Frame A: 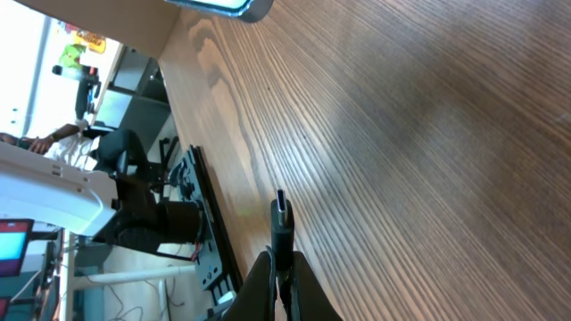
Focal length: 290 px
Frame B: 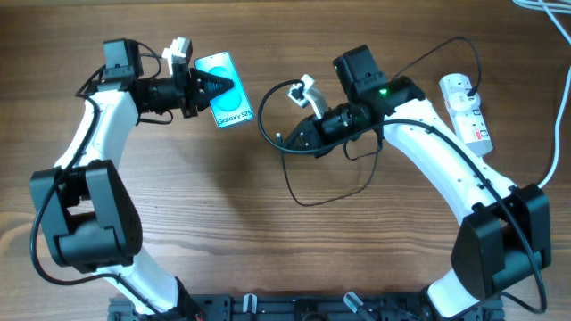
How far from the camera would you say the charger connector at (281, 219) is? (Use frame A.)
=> Approx. 9.0 cm
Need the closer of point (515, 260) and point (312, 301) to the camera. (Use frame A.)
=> Point (312, 301)
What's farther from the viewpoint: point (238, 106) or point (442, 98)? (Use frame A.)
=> Point (238, 106)
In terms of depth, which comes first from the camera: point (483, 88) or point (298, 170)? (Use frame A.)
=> Point (483, 88)
